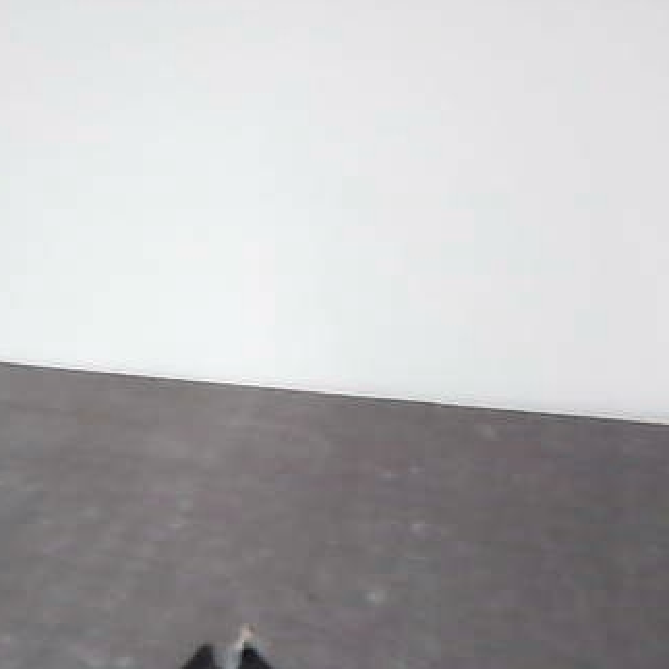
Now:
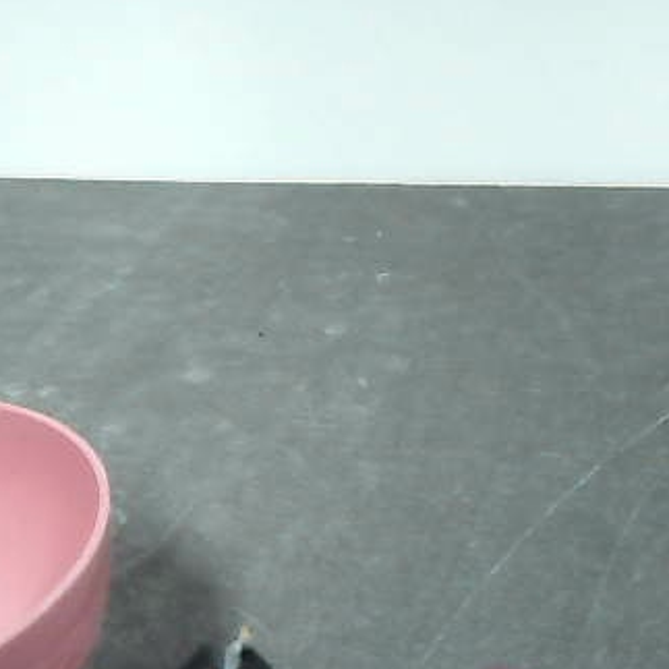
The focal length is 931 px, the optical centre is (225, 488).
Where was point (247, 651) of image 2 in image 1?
on the gripper
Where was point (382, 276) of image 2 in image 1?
[417, 527]
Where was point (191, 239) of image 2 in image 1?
[244, 464]
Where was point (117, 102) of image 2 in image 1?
[177, 314]
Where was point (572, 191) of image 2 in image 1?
[591, 422]
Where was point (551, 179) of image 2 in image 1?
[573, 406]
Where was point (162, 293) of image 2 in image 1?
[221, 537]
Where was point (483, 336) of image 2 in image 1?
[510, 616]
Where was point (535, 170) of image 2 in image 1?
[558, 398]
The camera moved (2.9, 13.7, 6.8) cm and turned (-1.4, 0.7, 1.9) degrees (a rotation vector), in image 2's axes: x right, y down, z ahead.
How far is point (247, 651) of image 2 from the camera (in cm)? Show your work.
Match in image 1: it moves with the camera, so can't triangulate
Estimated depth ≈ 13.9 cm
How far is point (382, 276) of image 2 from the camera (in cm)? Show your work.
Match in image 1: (417, 527)
Lens distortion: small
Without the rotation = (417, 527) rotated by (1.4, -0.7, -1.9) degrees = (406, 498)
Shift in y = 498 − 276 = 222 px
Pixels from centre = 498 − 488 = 10 px
Depth = (focal length × move down − pixels from centre × move ahead) ÷ shift = (931 × 13.7 − 10 × 6.8) ÷ 222 = (12754.7 − 68) ÷ 222 = 12686.7 ÷ 222 = 57.1 cm
